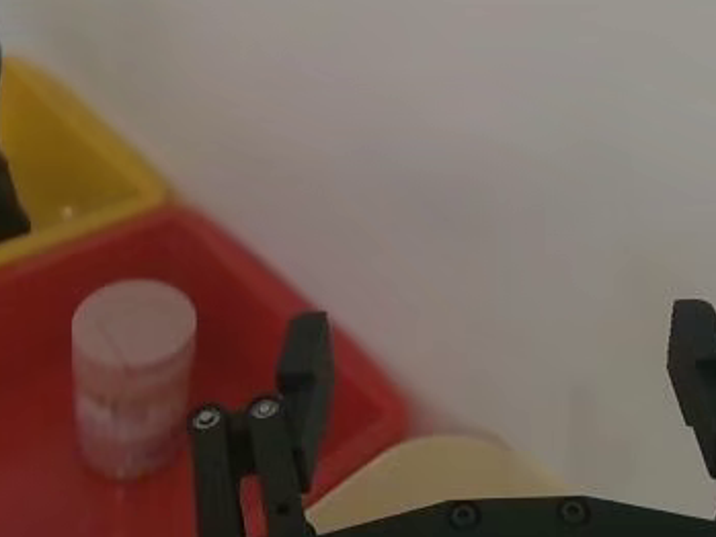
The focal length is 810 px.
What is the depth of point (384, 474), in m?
0.322
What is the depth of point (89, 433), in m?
0.341
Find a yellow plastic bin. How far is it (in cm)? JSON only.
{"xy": [81, 181], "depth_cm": 45.9}
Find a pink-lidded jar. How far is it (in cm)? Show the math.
Pixel: (134, 328)
Edge pixels: (134, 281), (134, 476)
Size in pixels = 476 - 281 = 195 px
True size ≈ 8.7 cm
Depth = focal length × true size / size in pixels = 810 × 8.7 / 195 = 36.1 cm
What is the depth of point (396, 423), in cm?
34.3
